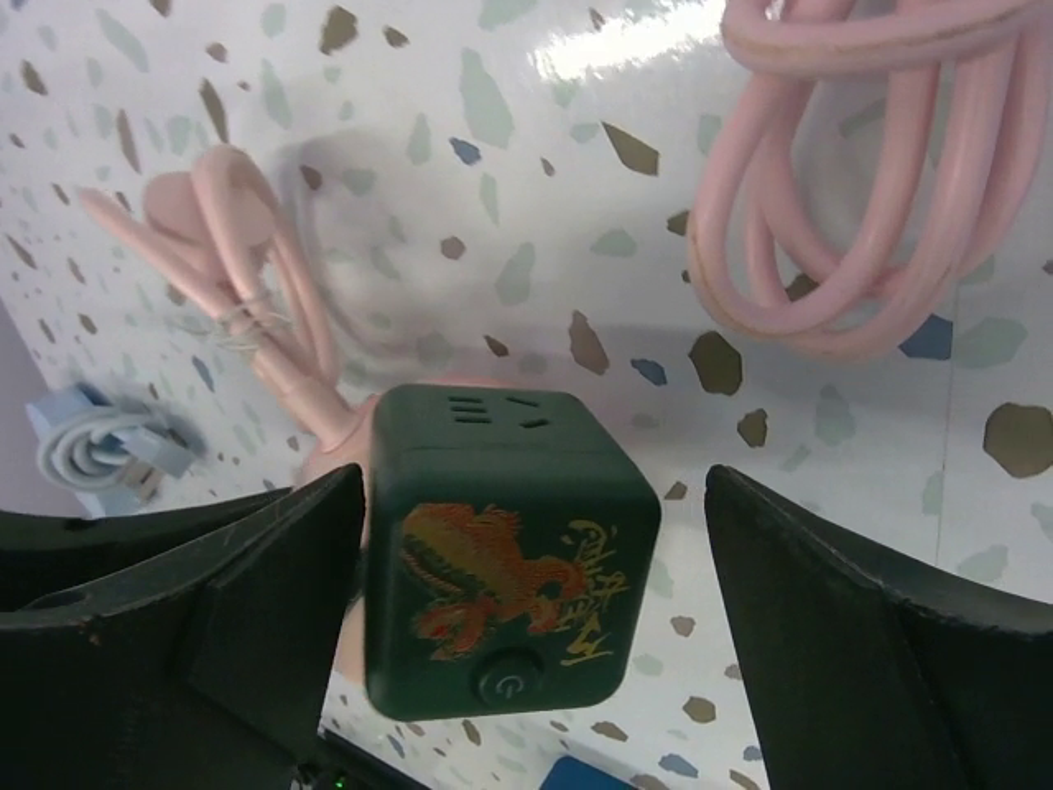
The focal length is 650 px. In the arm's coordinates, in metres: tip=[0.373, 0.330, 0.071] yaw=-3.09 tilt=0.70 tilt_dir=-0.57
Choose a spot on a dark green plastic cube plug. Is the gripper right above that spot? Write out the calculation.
Dark green plastic cube plug: at (514, 517)
Where the gripper would land: (533, 482)
Error right in the image ≈ 0.014 m (measured parallel to the ground, though from here the point appears left of the landing spot)
Error up in the image ≈ 0.013 m (measured parallel to the ground, though from here the point appears below the landing spot)
Image right, in the arm's axes = (cos(yaw), sin(yaw)) = (cos(-3.09), sin(-3.09)) = (-0.999, -0.052)
Image up, in the arm's axes = (-sin(yaw), cos(yaw)) = (0.052, -0.999)
Move = error right × image right + error up × image up = 0.014 × (-0.999, -0.052) + 0.013 × (0.052, -0.999) = (-0.013, -0.014) m
Target = tip + move = (0.373, 0.330) + (-0.013, -0.014) = (0.360, 0.316) m
Length of the move = √((-0.013)² + (-0.014)²) = 0.019 m
Lined up (within 0.02 m)? 0.019 < 0.02, so yes
